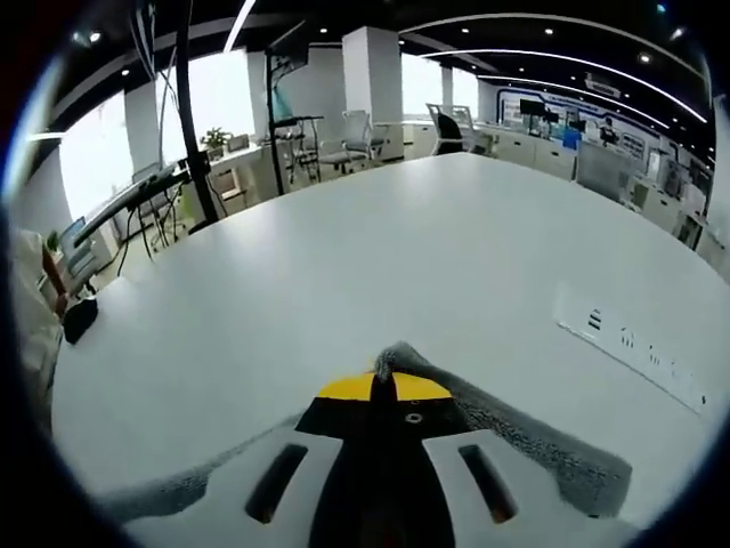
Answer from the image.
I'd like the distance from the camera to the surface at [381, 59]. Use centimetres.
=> Looking through the camera, the surface at [381, 59] is about 304.2 centimetres away.
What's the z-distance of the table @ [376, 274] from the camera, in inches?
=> The table @ [376, 274] sits 8.6 inches from the camera.
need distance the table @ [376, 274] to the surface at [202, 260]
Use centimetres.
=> Measured point to point, the table @ [376, 274] and the surface at [202, 260] are 23.2 centimetres apart.
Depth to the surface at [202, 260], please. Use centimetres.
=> Seen from the camera, the surface at [202, 260] lies at a depth of 25.7 centimetres.
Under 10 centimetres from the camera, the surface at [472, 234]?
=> No
